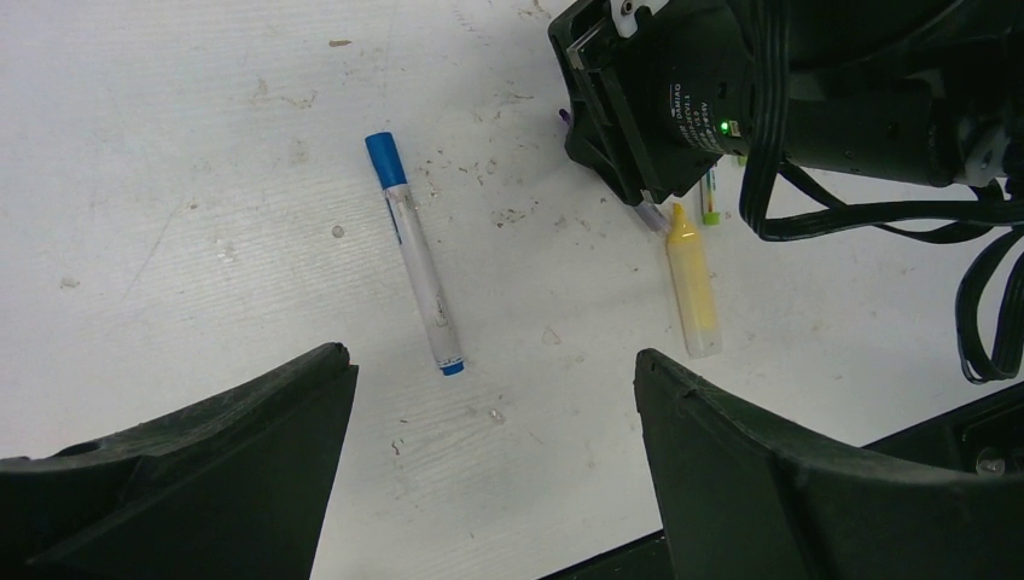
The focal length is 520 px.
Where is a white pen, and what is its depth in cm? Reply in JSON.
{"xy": [382, 148], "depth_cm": 29.6}
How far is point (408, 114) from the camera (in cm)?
31.2
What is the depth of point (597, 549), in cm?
33.8
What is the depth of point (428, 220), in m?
0.315
